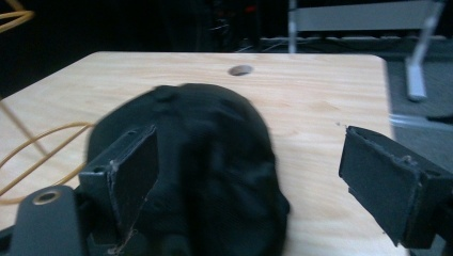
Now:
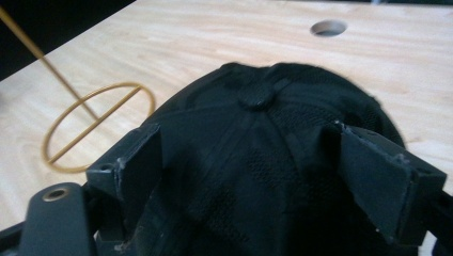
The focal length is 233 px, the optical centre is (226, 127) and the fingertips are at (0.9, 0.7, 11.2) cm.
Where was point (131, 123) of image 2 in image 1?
[81, 153]
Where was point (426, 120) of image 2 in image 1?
[301, 120]
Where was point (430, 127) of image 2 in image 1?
[302, 125]
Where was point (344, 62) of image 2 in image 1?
[250, 91]
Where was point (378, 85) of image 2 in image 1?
[270, 103]
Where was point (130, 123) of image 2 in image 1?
[80, 153]
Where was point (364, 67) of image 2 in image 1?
[263, 93]
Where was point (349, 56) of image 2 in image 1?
[253, 87]
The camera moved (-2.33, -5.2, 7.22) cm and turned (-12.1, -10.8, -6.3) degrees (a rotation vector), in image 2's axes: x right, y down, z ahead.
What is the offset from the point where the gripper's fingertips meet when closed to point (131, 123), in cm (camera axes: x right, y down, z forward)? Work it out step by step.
Same point in image 1: (81, 153)
Lens distortion: small
Without the rotation = (81, 153) rotated by (12.1, 10.8, 6.3) degrees = (136, 91)
Disparity in y = 91 − 123 = -32 px
Pixels from centre = 91 − 127 = -36 px
Depth = (focal length × move down − pixels from centre × move ahead) / disparity = (233 × (-5.2) − (-36) × 7.22) / (-32) = (-1211.6 − (-259.92)) / (-32) = -951.68 / (-32) = 29.7 cm
Right of the camera = (x − centre x) × depth / focal length = (131 − 226) × 29.7 / 233 = -12.1 cm
Down from the camera = (y − centre y) × depth / focal length = (123 − 127) × 29.7 / 233 = -0.5 cm
Offset = (right, down, depth) − fingertips = (-12.1, -0.5, 29.7) − (0.9, 0.7, 11.2) = (-13.0, -1.2, 18.5) cm
Would the fingertips close on that exact spot? no
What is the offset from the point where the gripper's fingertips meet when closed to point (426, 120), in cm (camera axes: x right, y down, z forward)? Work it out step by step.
Same point in image 1: (301, 120)
Lens distortion: small
Without the rotation = (301, 120) rotated by (12.1, 10.8, 6.3) degrees = (359, 79)
Disparity in x = 359 − 426 = -67 px
Pixels from centre = 359 − 226 = 133 px
Depth = (focal length × move right − pixels from centre × move ahead) / disparity = (233 × (-2.33) − 133 × 7.22) / (-67) = (-542.89 − 960.26) / (-67) = -1503.15 / (-67) = 22.4 cm
Right of the camera ≈ 19.5 cm
Down from the camera ≈ -0.8 cm
Offset = (right, down, depth) − fingertips = (19.5, -0.8, 22.4) − (0.9, 0.7, 11.2) = (18.6, -1.5, 11.2) cm
Would the fingertips close on that exact spot? no
